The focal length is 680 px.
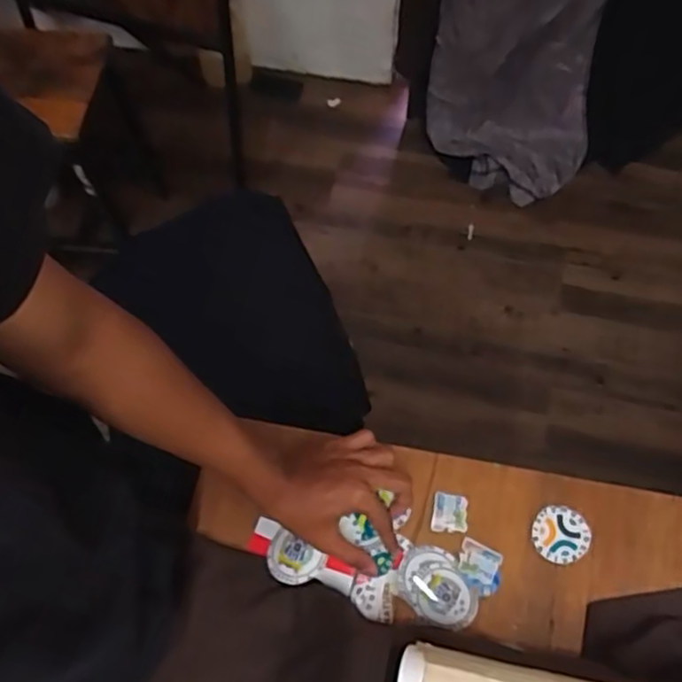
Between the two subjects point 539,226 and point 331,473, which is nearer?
point 331,473

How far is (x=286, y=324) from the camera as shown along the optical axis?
1041mm

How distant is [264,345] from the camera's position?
1.042 meters

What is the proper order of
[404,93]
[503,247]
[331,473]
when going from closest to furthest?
1. [331,473]
2. [503,247]
3. [404,93]

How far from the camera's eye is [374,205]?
1.823 metres

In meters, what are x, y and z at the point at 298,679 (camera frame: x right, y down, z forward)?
(-0.039, 0.316, 0.636)

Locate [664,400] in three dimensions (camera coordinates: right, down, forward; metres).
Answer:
(0.753, 0.139, 1.585)

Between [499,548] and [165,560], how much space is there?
1.100ft

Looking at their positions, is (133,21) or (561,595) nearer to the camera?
(561,595)

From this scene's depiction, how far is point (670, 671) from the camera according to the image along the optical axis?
0.622 metres

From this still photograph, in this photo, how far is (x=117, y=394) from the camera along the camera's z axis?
0.500m

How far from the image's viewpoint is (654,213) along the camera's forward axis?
1814 millimetres

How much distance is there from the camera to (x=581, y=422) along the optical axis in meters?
1.583

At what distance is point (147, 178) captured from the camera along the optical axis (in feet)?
5.617

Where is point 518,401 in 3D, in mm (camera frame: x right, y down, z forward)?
(421, 144, 1615)

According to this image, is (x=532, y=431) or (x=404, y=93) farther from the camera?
(x=404, y=93)

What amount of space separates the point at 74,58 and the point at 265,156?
0.624m

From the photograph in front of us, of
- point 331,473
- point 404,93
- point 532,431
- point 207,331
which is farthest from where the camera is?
point 404,93

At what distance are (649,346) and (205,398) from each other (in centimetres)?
139.8

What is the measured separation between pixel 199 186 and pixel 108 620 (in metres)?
1.335

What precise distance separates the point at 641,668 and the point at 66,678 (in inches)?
19.84

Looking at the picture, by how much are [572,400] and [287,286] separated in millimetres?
865

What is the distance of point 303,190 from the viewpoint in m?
1.830
